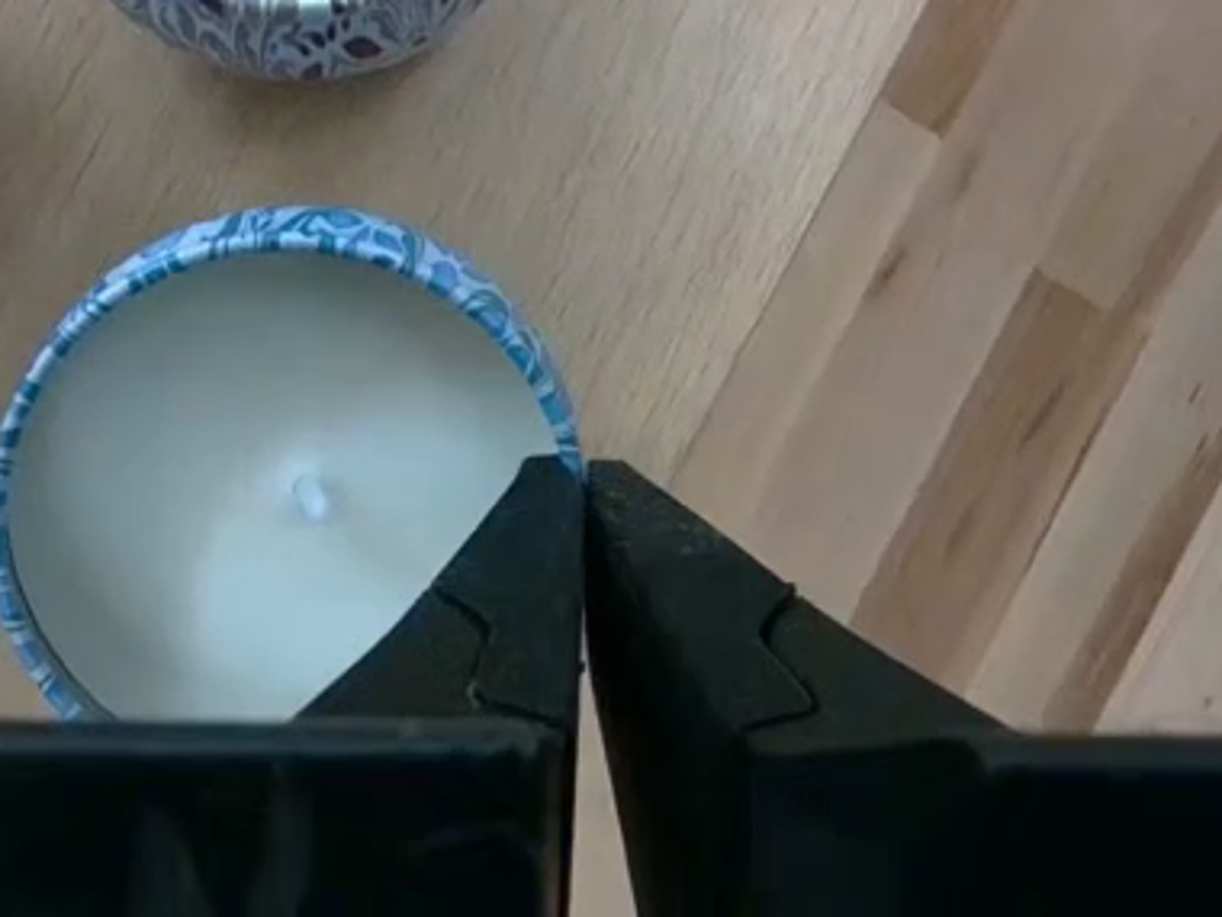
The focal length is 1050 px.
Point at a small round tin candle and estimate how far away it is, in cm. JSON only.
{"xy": [287, 407], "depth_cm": 11.6}
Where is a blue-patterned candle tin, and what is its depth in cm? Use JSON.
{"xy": [352, 236], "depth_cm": 10.5}
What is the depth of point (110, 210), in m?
0.142
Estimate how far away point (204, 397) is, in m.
0.115
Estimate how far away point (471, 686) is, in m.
0.062
